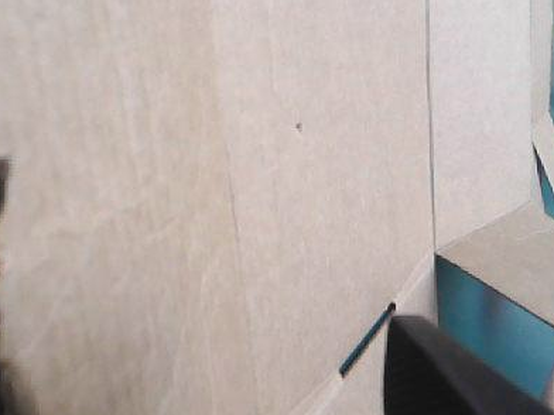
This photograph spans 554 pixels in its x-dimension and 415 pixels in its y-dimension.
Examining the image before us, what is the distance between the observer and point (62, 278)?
4.37 inches

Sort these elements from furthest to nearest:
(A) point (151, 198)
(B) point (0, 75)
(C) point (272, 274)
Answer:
(C) point (272, 274), (A) point (151, 198), (B) point (0, 75)

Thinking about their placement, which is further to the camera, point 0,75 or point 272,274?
point 272,274

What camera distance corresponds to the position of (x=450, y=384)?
3.73 inches

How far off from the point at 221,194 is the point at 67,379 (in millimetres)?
61

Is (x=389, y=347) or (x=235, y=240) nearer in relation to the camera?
(x=389, y=347)

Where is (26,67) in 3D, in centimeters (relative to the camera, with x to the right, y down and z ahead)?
(-3.7, -2.1, 10.0)

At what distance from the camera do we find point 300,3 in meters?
0.191

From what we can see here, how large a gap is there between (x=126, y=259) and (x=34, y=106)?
36 mm

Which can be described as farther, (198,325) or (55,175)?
(198,325)

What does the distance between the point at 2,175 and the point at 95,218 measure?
0.022 metres

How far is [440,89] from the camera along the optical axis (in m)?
0.314

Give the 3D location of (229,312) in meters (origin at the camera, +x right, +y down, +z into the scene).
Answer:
(-0.012, 0.026, 0.170)

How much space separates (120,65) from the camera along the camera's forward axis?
4.79 inches

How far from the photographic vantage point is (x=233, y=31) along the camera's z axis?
0.532 ft

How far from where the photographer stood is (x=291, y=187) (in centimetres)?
19.7

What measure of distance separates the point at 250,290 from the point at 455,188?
0.195 metres

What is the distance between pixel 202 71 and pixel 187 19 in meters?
0.012

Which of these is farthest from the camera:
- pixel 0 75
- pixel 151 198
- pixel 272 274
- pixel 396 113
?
pixel 396 113

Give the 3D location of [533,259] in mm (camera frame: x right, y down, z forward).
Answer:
(122, 24, 352)

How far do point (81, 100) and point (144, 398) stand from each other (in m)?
0.061

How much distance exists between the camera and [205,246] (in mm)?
156

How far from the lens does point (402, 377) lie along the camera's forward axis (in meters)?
0.112
